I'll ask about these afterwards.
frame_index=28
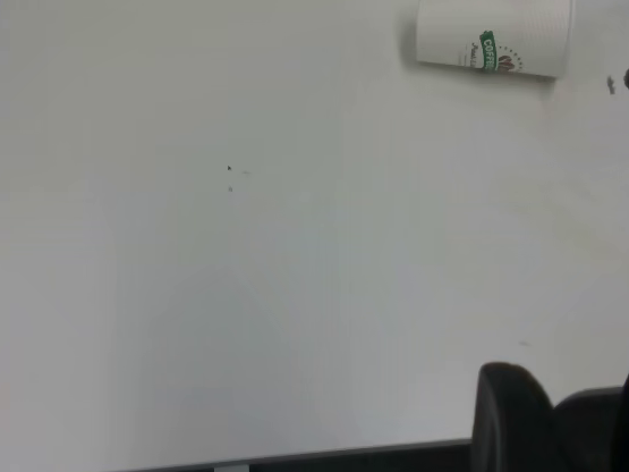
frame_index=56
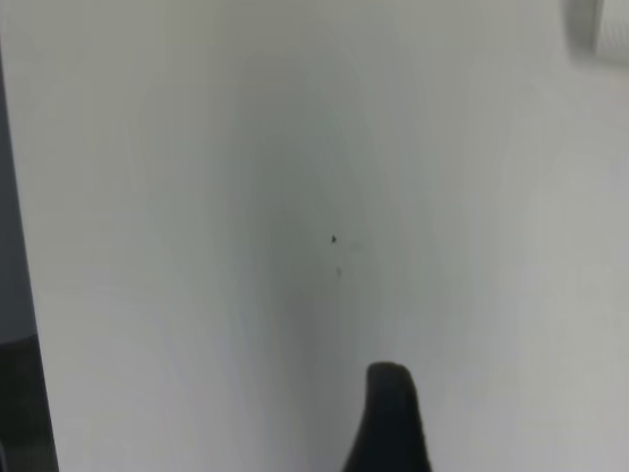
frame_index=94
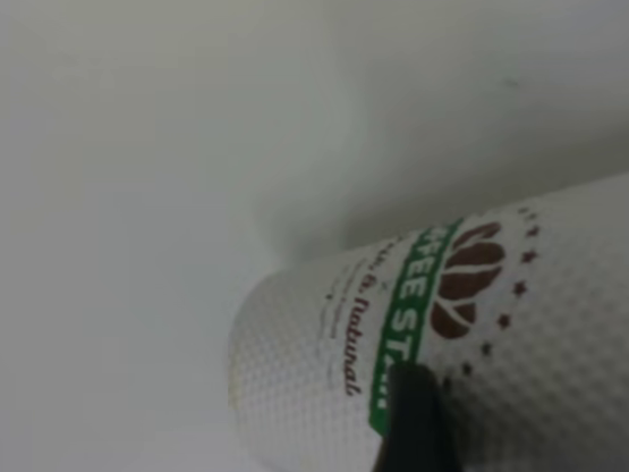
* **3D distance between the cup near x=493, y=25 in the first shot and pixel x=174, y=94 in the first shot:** 27.3 cm
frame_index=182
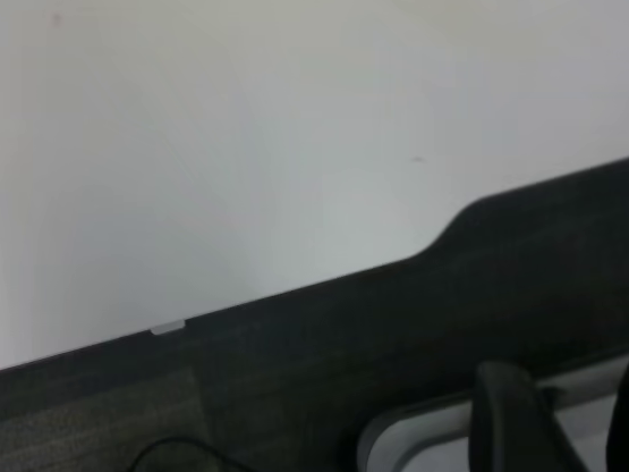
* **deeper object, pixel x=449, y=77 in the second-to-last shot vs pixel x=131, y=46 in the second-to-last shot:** Pixel x=131, y=46 in the second-to-last shot
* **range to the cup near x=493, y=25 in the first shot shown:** 56.0 cm
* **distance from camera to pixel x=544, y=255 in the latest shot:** 158.9 cm
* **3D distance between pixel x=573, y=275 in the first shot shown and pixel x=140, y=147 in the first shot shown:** 36.0 cm
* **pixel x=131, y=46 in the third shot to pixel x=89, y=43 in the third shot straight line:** 1.9 cm
